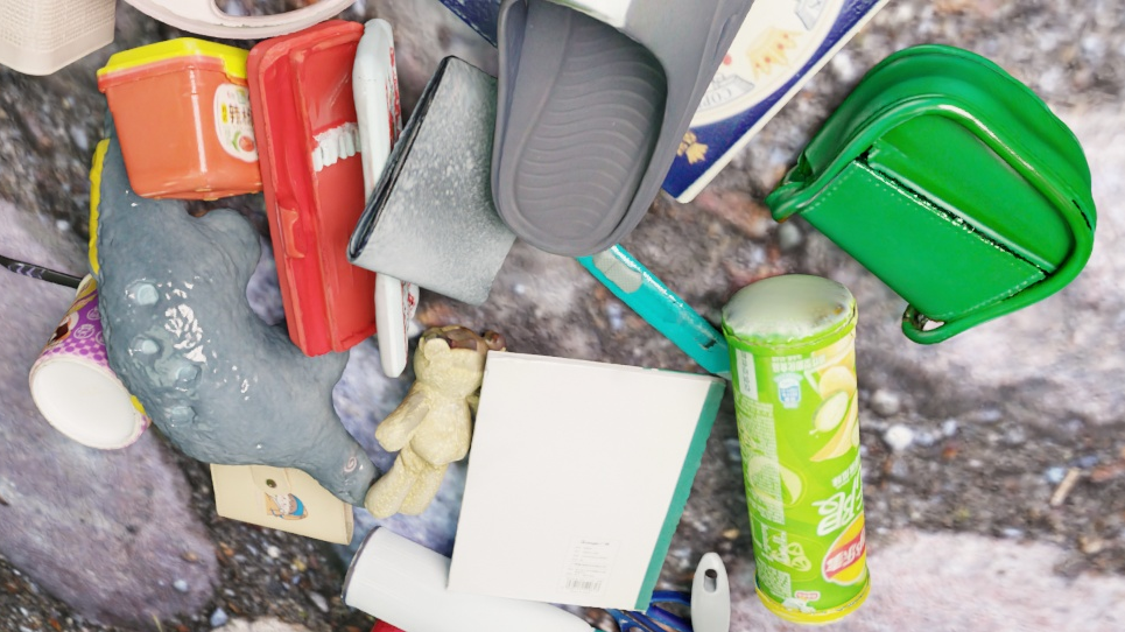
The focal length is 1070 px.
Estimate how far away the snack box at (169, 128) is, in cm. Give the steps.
Opposite edges: (98, 87), (247, 87)
Real size across the line of sight ≈ 8.6 cm
Apparent size = 247 - 98 = 149 px
Depth = focal length · real size / apparent size = 1070 · 8.6 / 149 = 61.8 cm
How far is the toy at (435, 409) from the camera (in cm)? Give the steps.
Opposite edges: (455, 325), (388, 517)
Real size across the line of sight ≈ 13.7 cm
Apparent size = √((455 - 388)² + (517 - 325)²) = 203 px
Depth = focal length · real size / apparent size = 1070 · 13.7 / 203 = 72.2 cm
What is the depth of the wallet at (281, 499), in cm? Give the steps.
Opposite edges: (212, 481), (353, 515)
Real size across the line of sight ≈ 11.4 cm
Apparent size = √((353 - 212)² + (515 - 481)²) = 145 px
Depth = focal length · real size / apparent size = 1070 · 11.4 / 145 = 84.1 cm
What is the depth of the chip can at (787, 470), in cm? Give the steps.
Opposite edges: (787, 275), (804, 623)
Real size across the line of sight ≈ 20.7 cm
Apparent size = √((804 - 787)² + (623 - 275)²) = 348 px
Depth = focal length · real size / apparent size = 1070 · 20.7 / 348 = 63.6 cm
